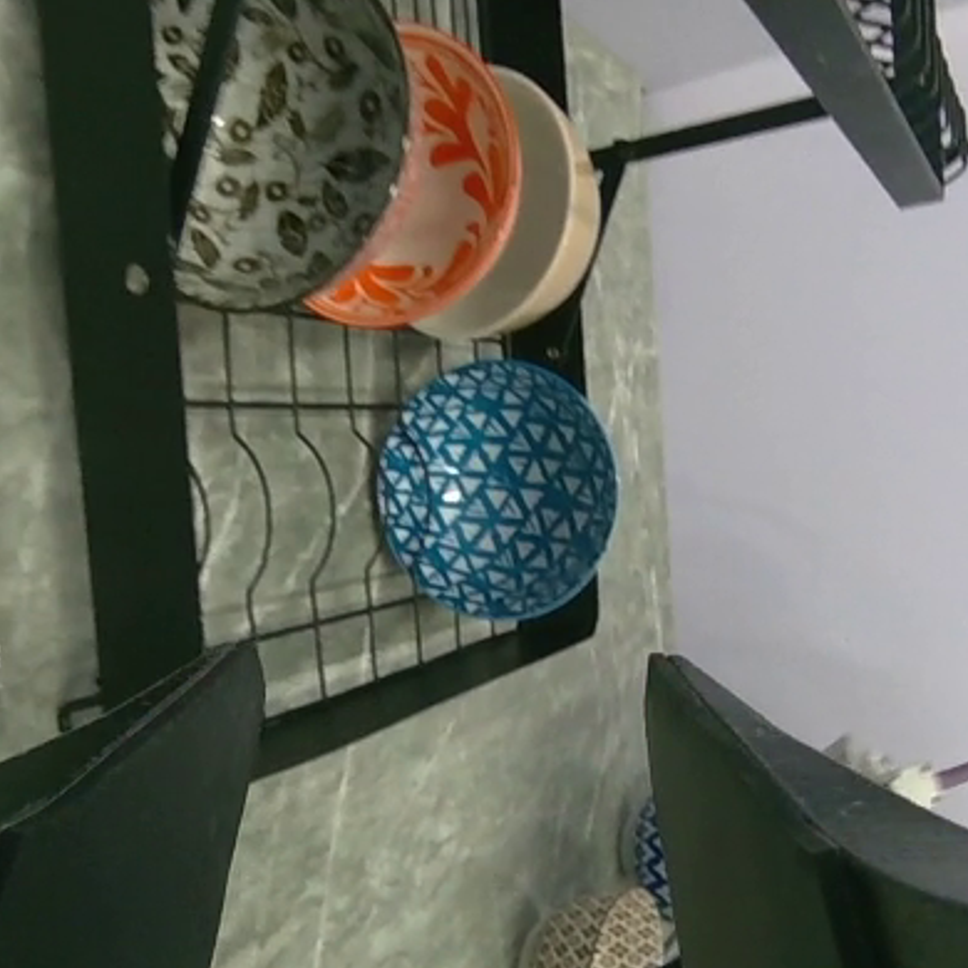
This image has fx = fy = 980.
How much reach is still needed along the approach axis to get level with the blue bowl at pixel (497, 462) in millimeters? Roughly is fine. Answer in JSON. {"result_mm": 247}
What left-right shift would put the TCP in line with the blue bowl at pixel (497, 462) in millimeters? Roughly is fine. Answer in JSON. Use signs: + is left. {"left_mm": -6}
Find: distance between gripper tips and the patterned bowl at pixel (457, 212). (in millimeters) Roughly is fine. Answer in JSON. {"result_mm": 304}
